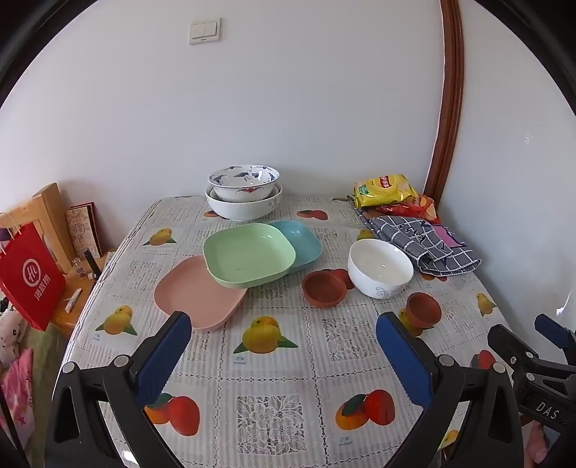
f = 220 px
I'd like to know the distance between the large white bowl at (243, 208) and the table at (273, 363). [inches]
13 inches
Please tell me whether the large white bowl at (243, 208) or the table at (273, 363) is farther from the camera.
the large white bowl
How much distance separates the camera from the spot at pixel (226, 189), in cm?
47 centimeters
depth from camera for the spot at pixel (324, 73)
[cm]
47 centimeters
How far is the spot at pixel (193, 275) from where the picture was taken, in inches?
15 inches
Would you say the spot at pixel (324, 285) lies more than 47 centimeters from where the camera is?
no
